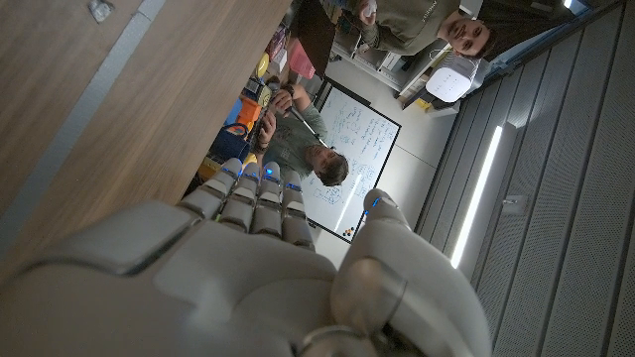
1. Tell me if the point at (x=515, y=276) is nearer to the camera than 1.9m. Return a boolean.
true
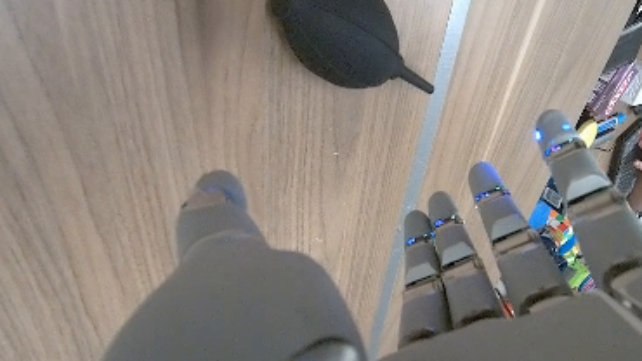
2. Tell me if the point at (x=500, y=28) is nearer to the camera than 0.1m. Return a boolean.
false
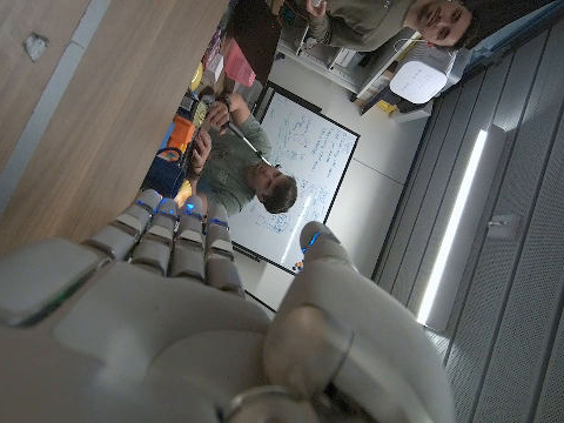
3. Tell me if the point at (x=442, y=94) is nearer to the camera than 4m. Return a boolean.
true
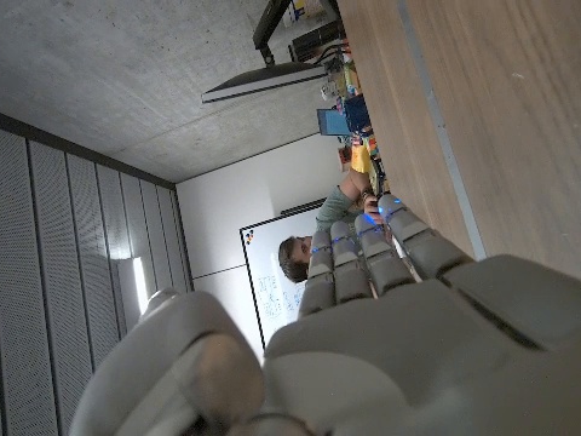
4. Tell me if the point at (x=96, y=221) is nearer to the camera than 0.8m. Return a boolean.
false
